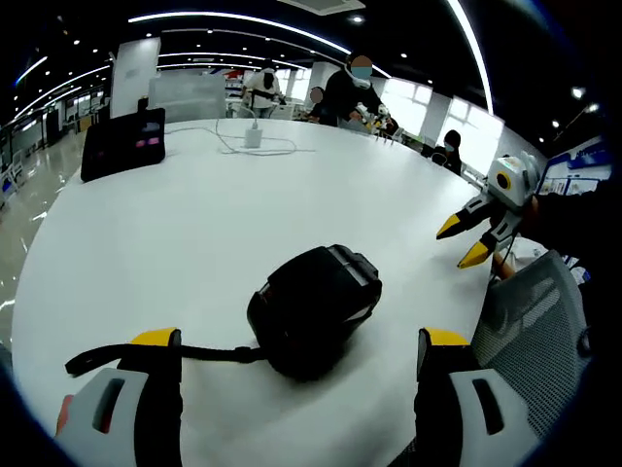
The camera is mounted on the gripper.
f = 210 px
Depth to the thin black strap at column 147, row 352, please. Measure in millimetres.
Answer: 62 mm.
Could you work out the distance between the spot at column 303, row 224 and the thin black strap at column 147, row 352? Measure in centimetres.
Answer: 24.8 cm.
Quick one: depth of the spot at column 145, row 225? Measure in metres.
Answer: 0.214 m.
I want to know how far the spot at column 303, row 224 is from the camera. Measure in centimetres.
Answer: 28.9 cm.
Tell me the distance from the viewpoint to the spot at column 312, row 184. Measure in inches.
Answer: 16.0 in.
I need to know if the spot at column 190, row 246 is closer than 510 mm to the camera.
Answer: Yes.
